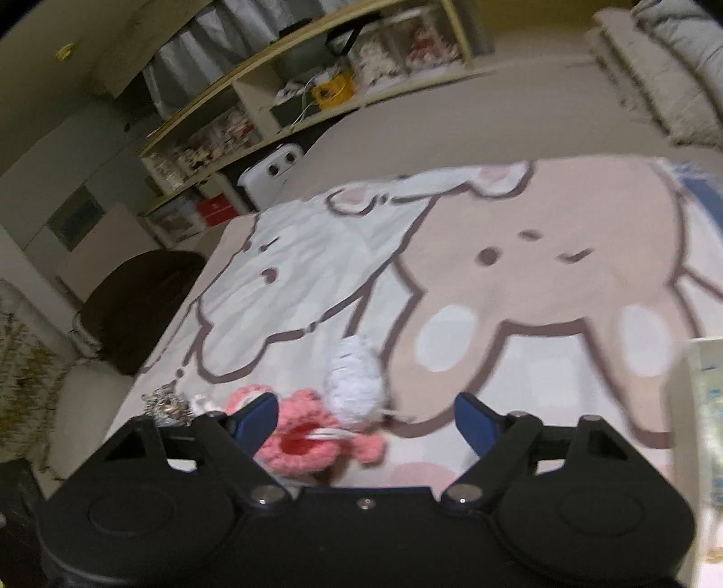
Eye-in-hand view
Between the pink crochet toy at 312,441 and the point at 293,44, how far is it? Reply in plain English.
Straight line: 101.7 centimetres.

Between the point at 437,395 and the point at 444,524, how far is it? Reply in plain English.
Straight line: 20.2 centimetres.

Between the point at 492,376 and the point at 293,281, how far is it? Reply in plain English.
Straight line: 27.0 centimetres.

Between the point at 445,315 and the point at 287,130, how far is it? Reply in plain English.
Straight line: 99.7 centimetres.

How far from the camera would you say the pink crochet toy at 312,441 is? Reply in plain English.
Depth: 21.0 centimetres.

